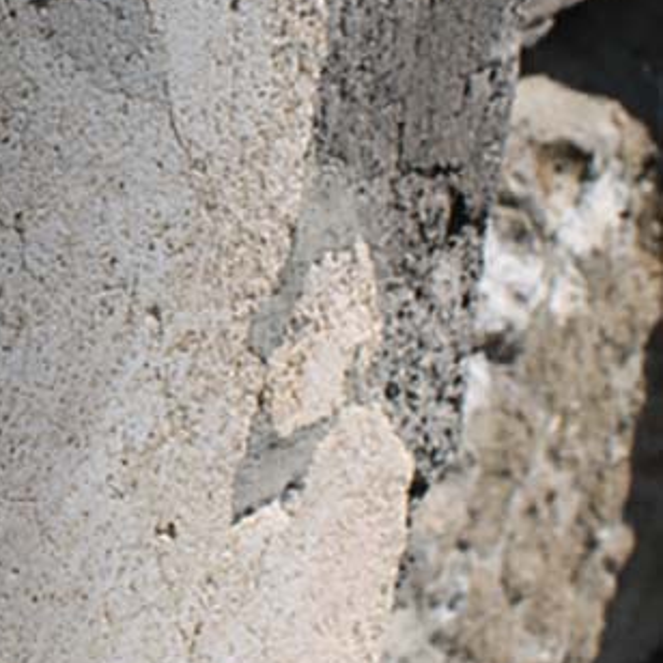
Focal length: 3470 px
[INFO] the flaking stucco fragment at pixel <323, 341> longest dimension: 0.07 m.
